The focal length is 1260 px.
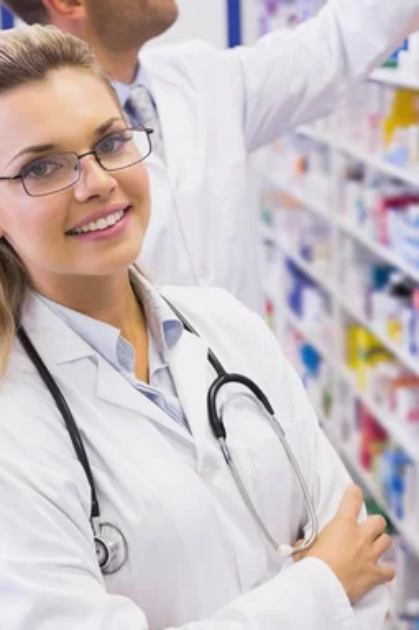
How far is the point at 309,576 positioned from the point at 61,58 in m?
0.72

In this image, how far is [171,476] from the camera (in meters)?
1.57

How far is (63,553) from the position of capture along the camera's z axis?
1.45m

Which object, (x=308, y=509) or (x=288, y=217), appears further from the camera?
(x=288, y=217)

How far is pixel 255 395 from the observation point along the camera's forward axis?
1.75m

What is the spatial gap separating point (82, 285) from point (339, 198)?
2709mm

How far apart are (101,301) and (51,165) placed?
0.68ft

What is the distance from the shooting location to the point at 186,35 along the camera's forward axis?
5.05m

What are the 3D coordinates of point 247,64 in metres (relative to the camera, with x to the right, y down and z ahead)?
(0.09, -0.59, 2.97)

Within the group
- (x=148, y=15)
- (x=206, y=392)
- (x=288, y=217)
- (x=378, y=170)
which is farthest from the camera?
(x=288, y=217)

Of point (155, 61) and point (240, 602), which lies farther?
point (155, 61)

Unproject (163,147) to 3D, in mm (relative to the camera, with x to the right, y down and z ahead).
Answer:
(-101, -369, 2762)

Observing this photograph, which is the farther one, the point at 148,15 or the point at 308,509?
the point at 148,15

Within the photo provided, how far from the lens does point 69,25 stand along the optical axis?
2.66 metres

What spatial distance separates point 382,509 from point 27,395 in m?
2.38

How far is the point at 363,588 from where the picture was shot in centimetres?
162

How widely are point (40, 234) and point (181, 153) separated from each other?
4.09ft

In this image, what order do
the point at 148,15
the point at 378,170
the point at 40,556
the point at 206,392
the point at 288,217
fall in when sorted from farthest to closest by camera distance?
the point at 288,217, the point at 378,170, the point at 148,15, the point at 206,392, the point at 40,556

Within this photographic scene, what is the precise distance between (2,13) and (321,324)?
172 centimetres

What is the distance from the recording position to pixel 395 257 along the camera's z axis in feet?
11.4

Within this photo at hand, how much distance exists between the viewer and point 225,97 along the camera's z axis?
2.89 meters

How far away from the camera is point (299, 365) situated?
5.19m

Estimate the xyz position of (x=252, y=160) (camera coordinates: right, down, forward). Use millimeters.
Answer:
(193, -697, 5657)
